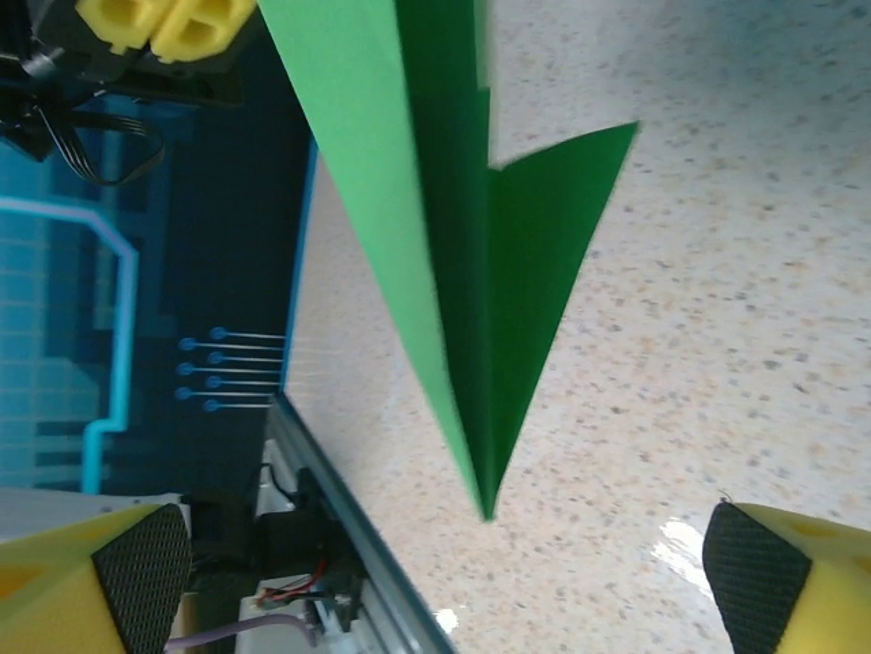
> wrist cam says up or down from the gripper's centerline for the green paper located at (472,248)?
up
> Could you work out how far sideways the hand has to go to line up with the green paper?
0.5 centimeters right
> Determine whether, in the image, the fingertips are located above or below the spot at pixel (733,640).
above
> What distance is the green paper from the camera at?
approximately 9.8 centimeters
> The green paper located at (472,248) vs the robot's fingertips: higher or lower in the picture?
higher
